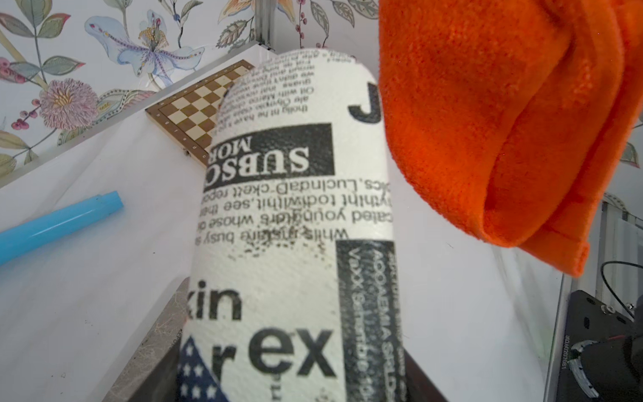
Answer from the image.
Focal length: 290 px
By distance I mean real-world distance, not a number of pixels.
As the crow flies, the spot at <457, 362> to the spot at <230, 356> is 380mm.
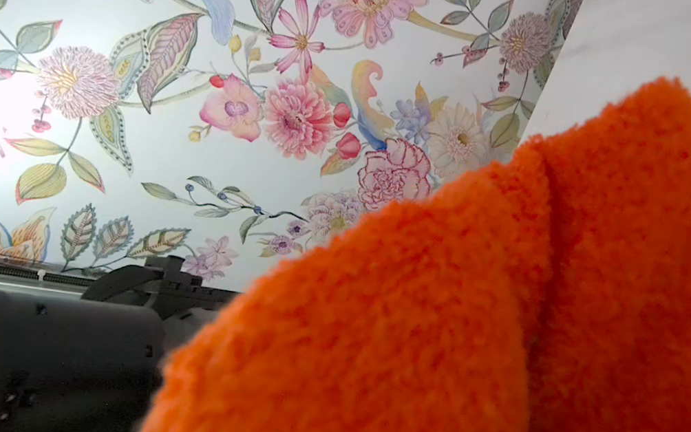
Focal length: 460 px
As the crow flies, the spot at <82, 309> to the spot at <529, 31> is 688mm.
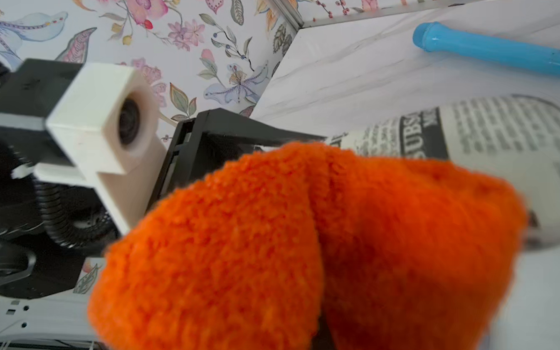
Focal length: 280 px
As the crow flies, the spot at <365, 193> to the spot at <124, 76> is 83mm.
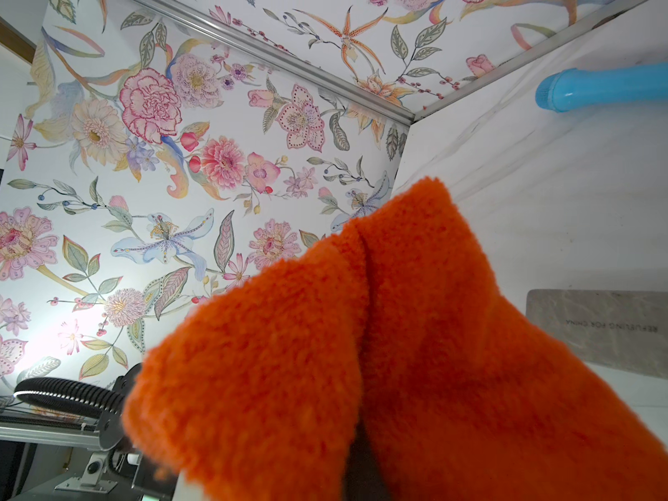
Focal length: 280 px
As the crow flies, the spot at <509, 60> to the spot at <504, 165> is 230mm.
